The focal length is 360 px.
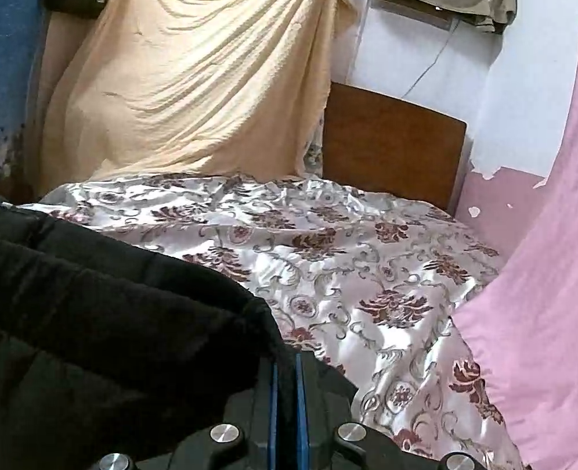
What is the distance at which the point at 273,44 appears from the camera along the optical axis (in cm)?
141.3

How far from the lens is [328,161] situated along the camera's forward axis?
1.723 metres

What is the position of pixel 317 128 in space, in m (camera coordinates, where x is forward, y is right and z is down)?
(1.665, 0.138, -0.515)

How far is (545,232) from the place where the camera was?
2.225 ft

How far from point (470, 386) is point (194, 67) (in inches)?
57.69

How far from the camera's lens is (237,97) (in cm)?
137.8

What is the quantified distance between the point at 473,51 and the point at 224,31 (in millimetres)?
1261

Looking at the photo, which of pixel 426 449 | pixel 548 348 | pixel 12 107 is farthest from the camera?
pixel 12 107

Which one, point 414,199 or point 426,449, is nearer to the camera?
point 426,449

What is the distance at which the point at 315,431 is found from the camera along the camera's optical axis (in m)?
0.072

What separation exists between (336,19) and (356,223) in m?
1.161

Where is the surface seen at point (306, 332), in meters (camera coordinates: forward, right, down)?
(0.605, 0.031, 0.169)

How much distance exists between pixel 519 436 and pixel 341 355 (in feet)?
1.089

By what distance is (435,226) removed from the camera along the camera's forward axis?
1.270m

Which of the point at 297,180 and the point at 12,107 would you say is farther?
the point at 297,180

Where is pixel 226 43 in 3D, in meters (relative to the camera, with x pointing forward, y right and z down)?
(1.393, -0.265, -0.844)

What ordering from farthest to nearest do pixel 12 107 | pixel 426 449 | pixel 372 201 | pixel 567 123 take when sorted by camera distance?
pixel 372 201, pixel 12 107, pixel 567 123, pixel 426 449

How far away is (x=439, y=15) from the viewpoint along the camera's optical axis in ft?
4.892

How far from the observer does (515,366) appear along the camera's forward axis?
551 millimetres

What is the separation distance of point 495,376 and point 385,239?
604 mm

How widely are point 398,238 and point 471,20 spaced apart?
1.311 metres

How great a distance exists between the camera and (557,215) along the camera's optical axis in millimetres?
654

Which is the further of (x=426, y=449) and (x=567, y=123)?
(x=567, y=123)
